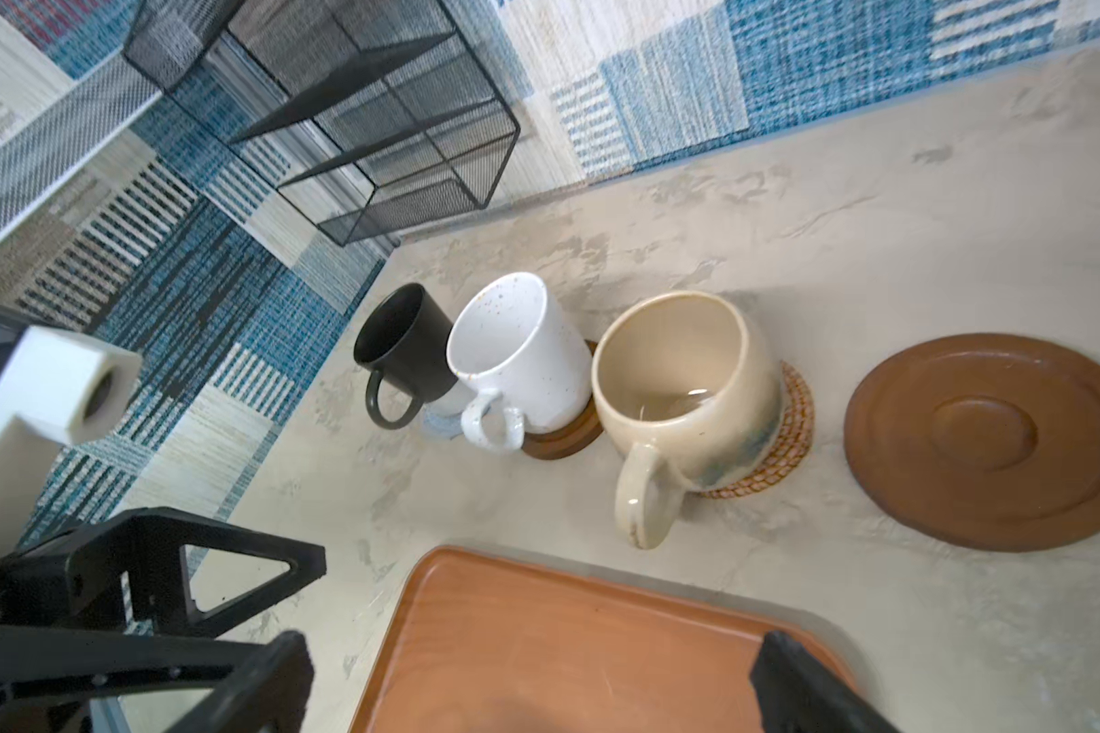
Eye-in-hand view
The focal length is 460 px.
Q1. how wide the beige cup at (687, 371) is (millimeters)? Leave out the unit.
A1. 90

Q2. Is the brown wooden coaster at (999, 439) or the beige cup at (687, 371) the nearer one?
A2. brown wooden coaster

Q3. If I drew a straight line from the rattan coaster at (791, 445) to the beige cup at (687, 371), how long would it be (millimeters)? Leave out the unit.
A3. 75

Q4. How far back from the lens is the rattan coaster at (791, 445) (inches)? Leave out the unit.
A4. 10.9

